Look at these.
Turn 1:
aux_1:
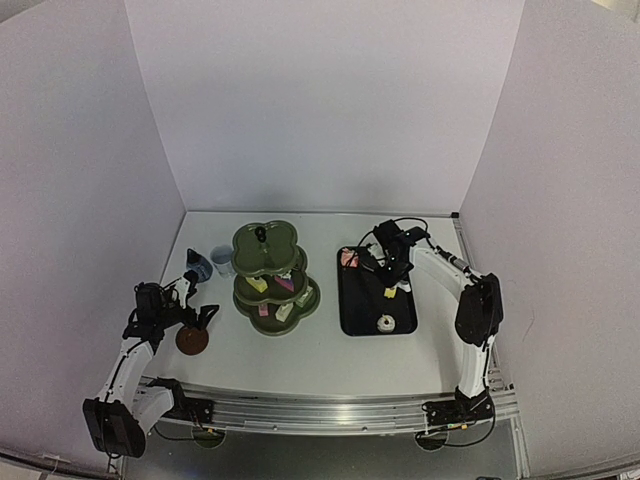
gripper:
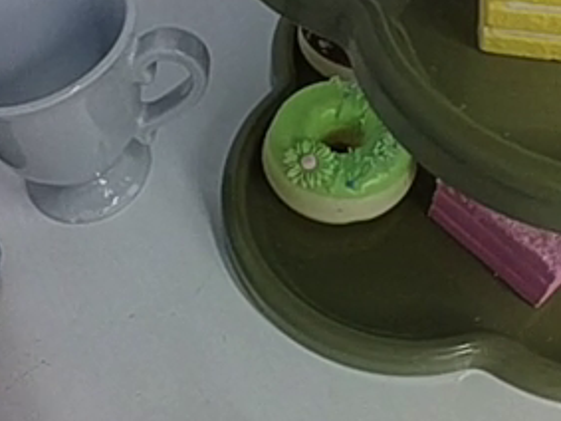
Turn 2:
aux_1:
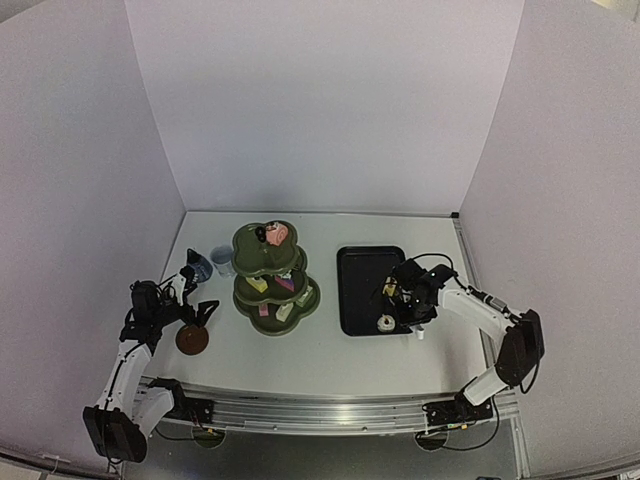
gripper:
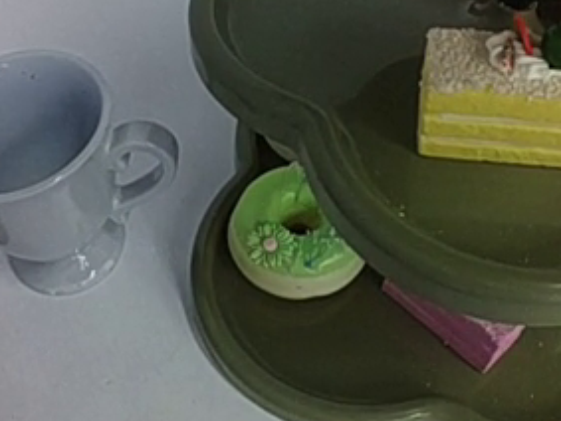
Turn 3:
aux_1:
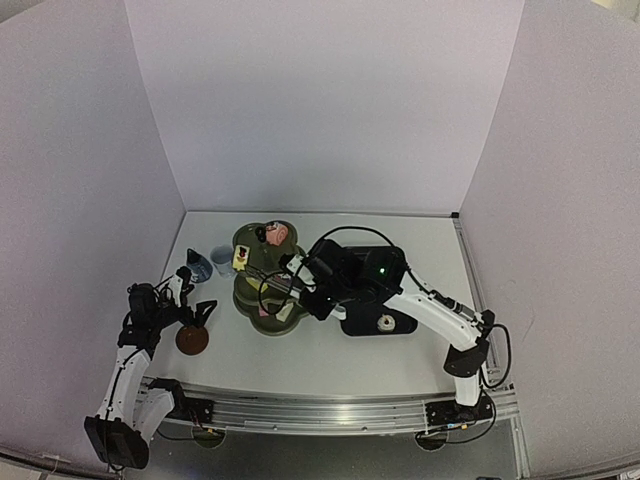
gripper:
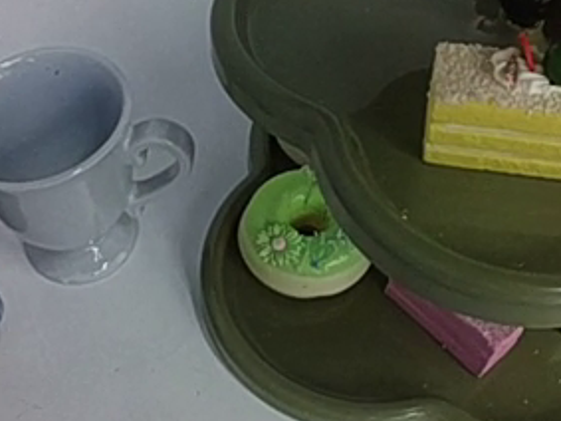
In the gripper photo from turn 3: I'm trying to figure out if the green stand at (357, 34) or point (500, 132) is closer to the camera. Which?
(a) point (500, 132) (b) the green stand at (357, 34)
a
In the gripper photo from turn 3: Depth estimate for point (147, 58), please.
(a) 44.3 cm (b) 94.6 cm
a
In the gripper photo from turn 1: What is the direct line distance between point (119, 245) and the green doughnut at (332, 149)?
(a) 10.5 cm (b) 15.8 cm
a
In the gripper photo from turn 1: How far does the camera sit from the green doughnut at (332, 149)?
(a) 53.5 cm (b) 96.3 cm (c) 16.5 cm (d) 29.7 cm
d
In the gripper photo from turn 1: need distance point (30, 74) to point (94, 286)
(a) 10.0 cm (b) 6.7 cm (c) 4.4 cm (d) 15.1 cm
a
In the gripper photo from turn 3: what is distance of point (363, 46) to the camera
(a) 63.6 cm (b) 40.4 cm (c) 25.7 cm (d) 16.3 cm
c
